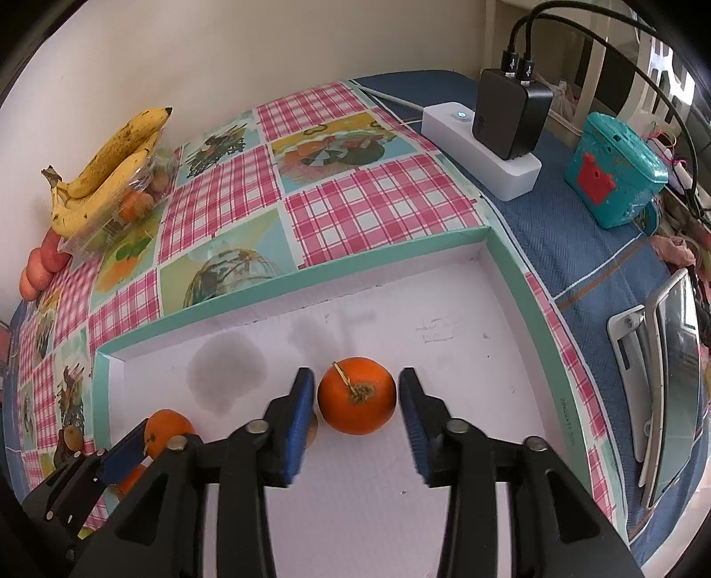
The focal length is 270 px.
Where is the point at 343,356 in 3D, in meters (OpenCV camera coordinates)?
(-0.006, 0.028, 0.148)

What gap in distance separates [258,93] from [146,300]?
32.2cm

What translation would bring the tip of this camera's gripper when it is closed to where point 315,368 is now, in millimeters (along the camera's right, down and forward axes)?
(-23, -2, 18)

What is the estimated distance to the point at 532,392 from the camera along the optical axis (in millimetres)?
124

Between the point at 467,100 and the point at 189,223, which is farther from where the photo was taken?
the point at 467,100

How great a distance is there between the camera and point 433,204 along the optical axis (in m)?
0.18

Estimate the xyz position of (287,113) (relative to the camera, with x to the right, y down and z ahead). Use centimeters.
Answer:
(-8.5, -24.5, 27.7)

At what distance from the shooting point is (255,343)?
158 millimetres

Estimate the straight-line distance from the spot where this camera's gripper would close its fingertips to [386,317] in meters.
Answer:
0.04

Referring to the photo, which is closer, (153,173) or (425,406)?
(425,406)

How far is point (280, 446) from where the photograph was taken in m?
0.07

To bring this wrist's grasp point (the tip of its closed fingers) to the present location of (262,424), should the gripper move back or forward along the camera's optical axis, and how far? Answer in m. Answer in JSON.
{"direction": "back", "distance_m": 0.052}

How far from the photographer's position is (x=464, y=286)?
154mm

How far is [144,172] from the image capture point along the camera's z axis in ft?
0.64

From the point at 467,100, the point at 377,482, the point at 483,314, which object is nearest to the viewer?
the point at 377,482

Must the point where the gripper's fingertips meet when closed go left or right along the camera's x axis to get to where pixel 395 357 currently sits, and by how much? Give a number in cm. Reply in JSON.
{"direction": "right", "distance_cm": 2.1}

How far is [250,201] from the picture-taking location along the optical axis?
20.0 centimetres

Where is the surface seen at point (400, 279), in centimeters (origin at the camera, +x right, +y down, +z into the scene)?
(2.7, -1.6, 16.1)

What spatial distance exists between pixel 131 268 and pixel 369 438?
260 mm

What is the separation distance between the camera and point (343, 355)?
0.487ft

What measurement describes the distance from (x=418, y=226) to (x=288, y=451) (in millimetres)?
152

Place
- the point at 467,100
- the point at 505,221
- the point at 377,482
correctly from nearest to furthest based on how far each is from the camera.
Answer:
the point at 377,482, the point at 505,221, the point at 467,100

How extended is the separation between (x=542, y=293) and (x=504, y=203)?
79 mm

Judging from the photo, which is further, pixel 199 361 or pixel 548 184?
pixel 548 184

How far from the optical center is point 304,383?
0.350 feet

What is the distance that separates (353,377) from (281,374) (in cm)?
5.5

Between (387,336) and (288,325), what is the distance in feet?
0.19
